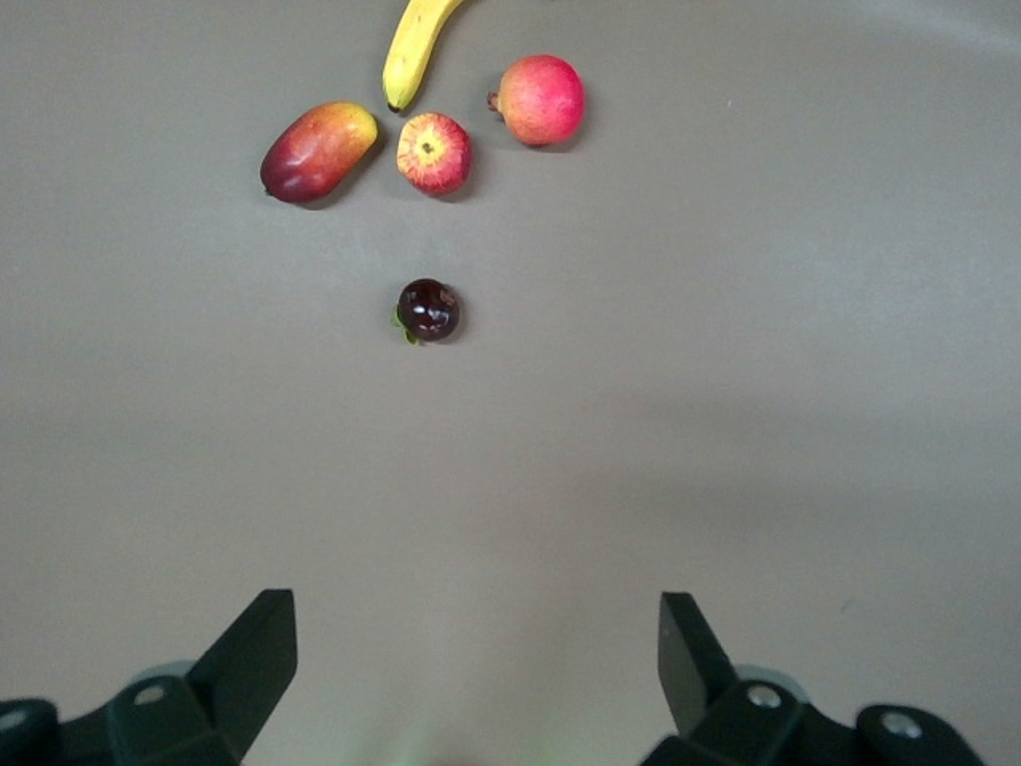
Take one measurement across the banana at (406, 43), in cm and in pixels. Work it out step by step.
Real span: about 3.8 cm
Opposite edges: (393, 36), (431, 56)
Span in the image = sqrt((431 - 393)^2 + (56 - 36)^2) = 43 px
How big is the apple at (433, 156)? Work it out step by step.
Real span: about 7.1 cm
Opposite edges: (426, 194), (442, 114)
Span in the image = sqrt((442 - 426)^2 + (194 - 114)^2) = 82 px
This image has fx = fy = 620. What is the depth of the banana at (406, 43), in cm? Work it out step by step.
Distance = focal length * real span / span in the image = 620 * 3.8 / 43 = 54.8 cm
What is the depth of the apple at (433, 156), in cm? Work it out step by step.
Distance = focal length * real span / span in the image = 620 * 7.1 / 82 = 53.7 cm
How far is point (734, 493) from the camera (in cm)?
64.6
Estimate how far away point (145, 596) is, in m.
0.699
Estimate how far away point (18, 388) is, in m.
0.669
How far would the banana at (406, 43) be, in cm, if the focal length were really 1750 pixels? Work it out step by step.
Distance = focal length * real span / span in the image = 1750 * 3.8 / 43 = 154.7 cm
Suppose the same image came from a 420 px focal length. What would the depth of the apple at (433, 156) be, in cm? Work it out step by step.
Distance = focal length * real span / span in the image = 420 * 7.1 / 82 = 36.4 cm
